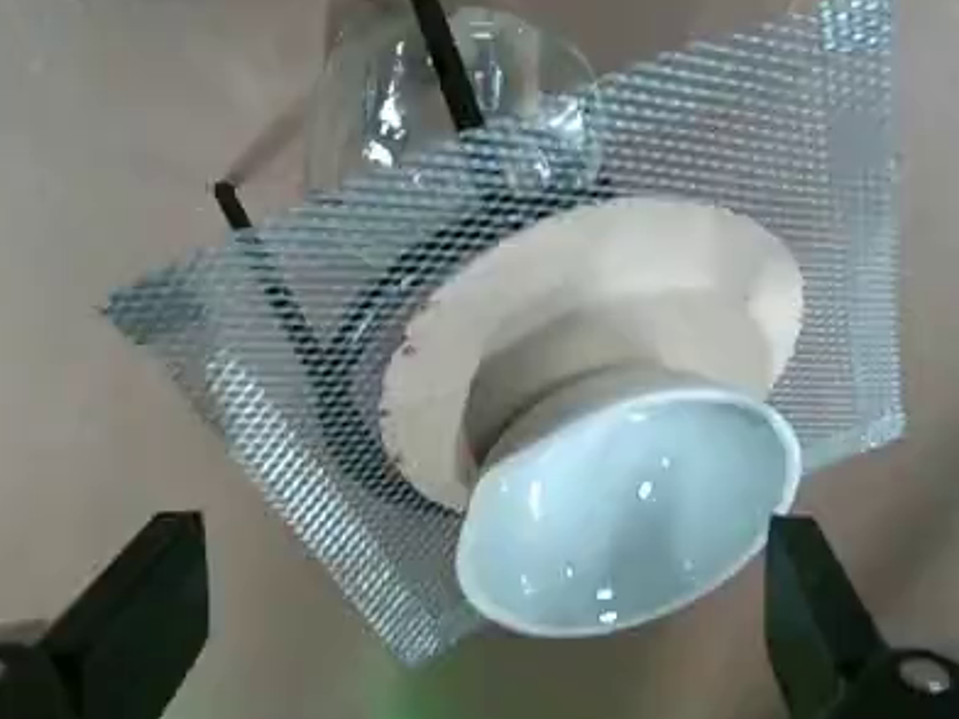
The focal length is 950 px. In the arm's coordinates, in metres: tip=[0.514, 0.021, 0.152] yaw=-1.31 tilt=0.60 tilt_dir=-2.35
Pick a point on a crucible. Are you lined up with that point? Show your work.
Crucible: pixel (612, 514)
Going straight down, the gripper lands at: (486, 511)
Offset right in the picture ≈ 0.023 m
Offset up in the picture ≈ -0.012 m
Picture right, in the arm's axes = (cos(yaw), sin(yaw)) = (cos(-1.31), sin(-1.31)) = (0.258, -0.966)
Picture up, in the arm's axes = (-sin(yaw), cos(yaw)) = (0.966, 0.258)
Move = offset right * picture right + offset up * picture up = 0.023 * (0.258, -0.966) + (-0.012) * (0.966, 0.258) = (-0.006, -0.025) m
Goal = tip + move = (0.514, 0.021) + (-0.006, -0.025) = (0.508, -0.004) m
Length of the move = sqrt((-0.006)^2 + (-0.025)^2) = 0.026 m
Lined up (within 0.02 m)? 0.026 >= 0.02, so no
